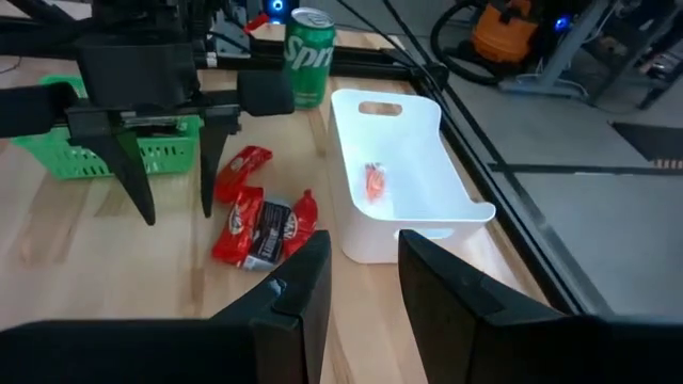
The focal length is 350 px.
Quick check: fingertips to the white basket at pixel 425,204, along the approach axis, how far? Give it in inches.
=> 11.2 in forward.
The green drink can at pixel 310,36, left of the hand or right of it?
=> The green drink can at pixel 310,36? left.
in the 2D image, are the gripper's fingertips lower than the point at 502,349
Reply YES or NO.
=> NO.
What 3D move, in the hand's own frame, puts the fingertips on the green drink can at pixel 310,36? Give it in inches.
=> You'd move 1.8 in left, 3.2 in up and 14.2 in forward.
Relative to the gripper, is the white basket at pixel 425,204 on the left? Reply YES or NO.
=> NO
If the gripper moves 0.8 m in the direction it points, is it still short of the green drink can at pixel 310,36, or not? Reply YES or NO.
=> NO
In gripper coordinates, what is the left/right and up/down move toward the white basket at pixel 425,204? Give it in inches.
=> To line the gripper up with the white basket at pixel 425,204 in its own frame, it should move 3.6 in right and 4.2 in down.
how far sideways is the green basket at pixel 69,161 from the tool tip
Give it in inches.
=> Looks like 10.3 in left.
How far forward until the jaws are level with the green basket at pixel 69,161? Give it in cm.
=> The green basket at pixel 69,161 is 21.4 cm ahead.
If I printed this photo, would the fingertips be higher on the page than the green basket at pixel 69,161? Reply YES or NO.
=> NO.
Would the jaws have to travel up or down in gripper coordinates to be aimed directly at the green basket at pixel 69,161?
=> For pointing at the green basket at pixel 69,161, the required vertical shift in the gripper's frame is down.
